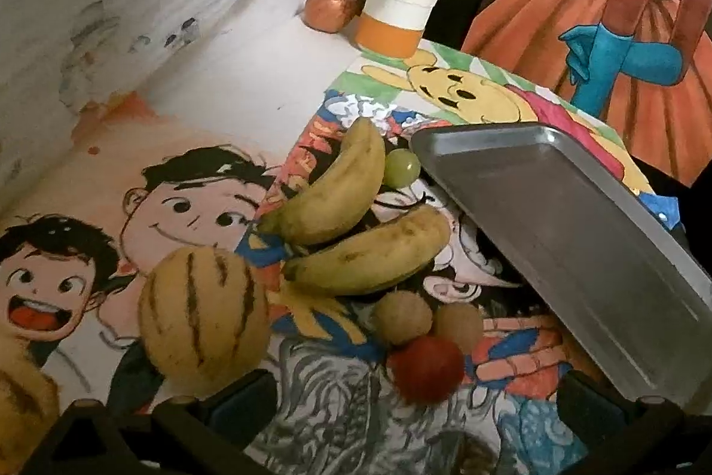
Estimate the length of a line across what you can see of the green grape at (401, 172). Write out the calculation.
Real size: about 2.7 cm
Edge pixels: (399, 189), (405, 149)
Size in the image = sqrt((405 - 399)^2 + (189 - 149)^2) = 40 px
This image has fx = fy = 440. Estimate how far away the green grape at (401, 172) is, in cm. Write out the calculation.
Depth = focal length * real size / size in the image = 440 * 2.7 / 40 = 29.7 cm
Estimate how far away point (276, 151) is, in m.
0.278
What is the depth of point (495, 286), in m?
0.259
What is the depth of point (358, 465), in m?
0.154
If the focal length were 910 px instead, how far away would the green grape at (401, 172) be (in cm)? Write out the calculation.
Depth = focal length * real size / size in the image = 910 * 2.7 / 40 = 61.4 cm
